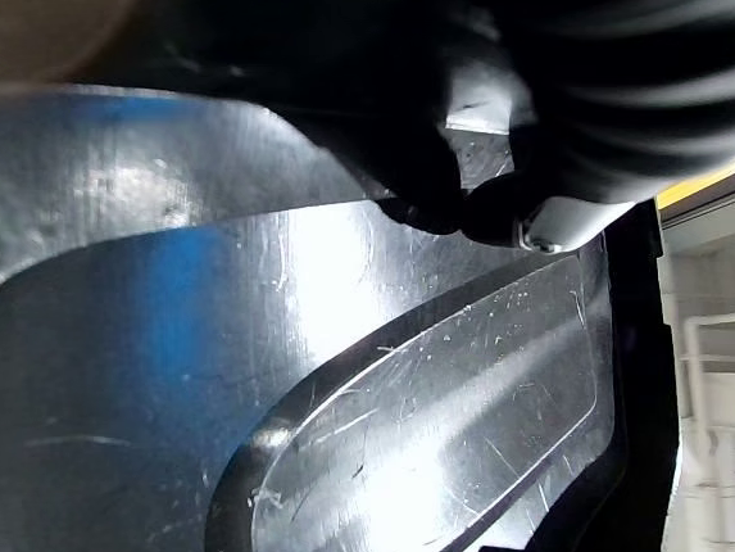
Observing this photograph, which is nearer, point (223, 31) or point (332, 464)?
point (223, 31)

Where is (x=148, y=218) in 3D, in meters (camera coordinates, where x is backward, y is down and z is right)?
(-0.063, -0.009, -0.036)

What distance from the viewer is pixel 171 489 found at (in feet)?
0.215

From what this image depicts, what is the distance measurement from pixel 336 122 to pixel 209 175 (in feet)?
0.099

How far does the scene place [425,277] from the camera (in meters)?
0.105

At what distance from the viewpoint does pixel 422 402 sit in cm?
10.8

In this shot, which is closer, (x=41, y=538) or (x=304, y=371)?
(x=41, y=538)

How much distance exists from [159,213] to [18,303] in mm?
23

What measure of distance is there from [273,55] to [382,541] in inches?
4.53

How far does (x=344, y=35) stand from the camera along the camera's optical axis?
63 mm

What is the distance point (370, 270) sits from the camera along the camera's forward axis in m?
0.093

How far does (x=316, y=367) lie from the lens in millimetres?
83

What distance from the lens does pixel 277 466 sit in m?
0.078

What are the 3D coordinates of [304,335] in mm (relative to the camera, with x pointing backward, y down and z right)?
(-82, 13, -13)

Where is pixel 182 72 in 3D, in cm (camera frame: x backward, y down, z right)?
(-6.5, -3.4, -3.1)

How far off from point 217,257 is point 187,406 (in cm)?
2.7

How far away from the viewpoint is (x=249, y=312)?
0.074 meters

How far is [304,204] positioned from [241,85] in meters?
0.024

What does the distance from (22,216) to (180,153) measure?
0.024m

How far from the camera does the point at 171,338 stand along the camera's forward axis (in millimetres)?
65

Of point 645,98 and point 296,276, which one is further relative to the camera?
point 296,276
